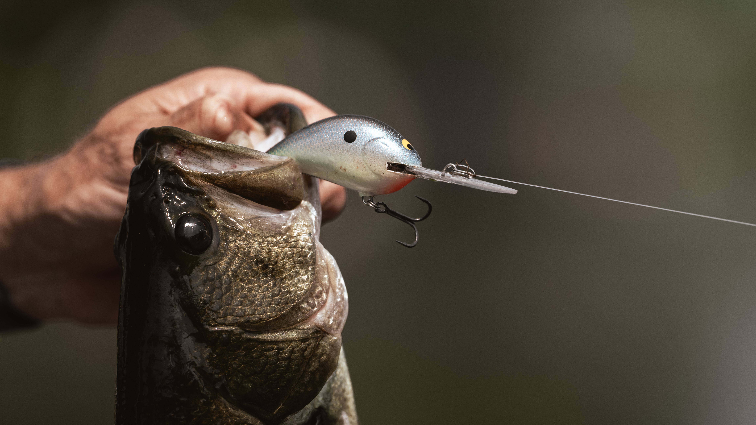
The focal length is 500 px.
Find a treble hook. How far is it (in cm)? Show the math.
Pixel: (399, 215)
Edge pixels: (362, 200), (421, 221)
Size in the image = sqrt((421 - 362)^2 + (221 - 200)^2) = 63 px
True size: about 2.6 cm
Distance = focal length * true size / size in the image = 500 * 2.6 / 63 = 20.6 cm
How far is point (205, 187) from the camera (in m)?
0.184
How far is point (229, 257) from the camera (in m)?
0.183
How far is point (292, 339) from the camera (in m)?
0.189
